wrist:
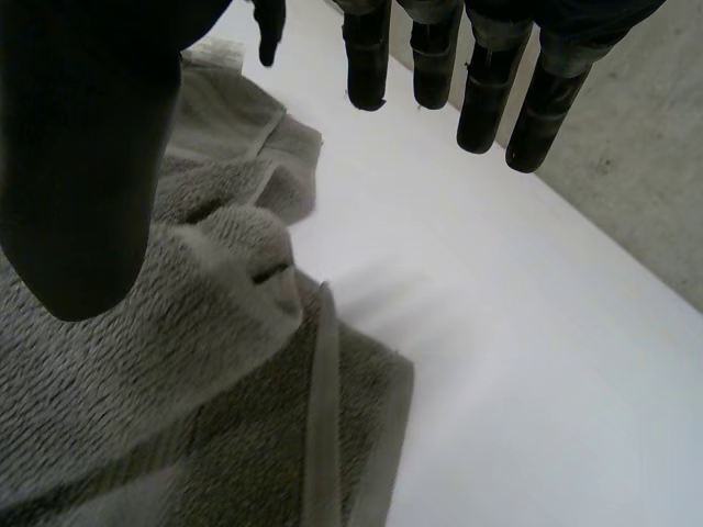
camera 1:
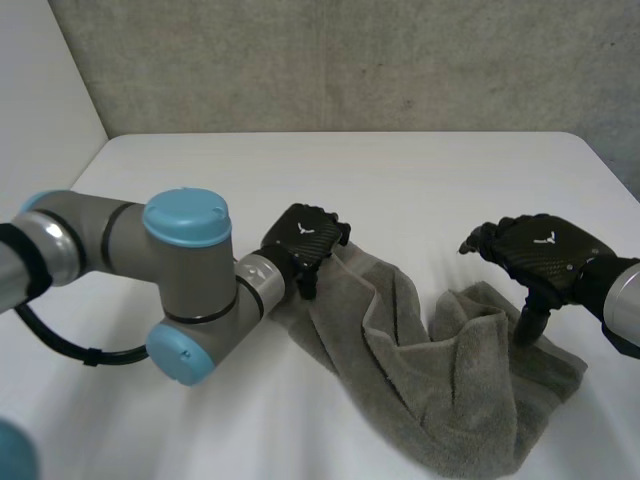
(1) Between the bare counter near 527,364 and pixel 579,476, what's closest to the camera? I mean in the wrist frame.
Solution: pixel 579,476
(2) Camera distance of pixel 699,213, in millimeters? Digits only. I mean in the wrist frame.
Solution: 567
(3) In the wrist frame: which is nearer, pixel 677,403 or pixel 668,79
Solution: pixel 677,403
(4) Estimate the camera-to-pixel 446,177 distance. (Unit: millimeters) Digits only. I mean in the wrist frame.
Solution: 533
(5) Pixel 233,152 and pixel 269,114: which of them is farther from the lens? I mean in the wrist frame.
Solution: pixel 269,114
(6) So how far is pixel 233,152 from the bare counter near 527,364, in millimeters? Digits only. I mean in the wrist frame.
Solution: 291
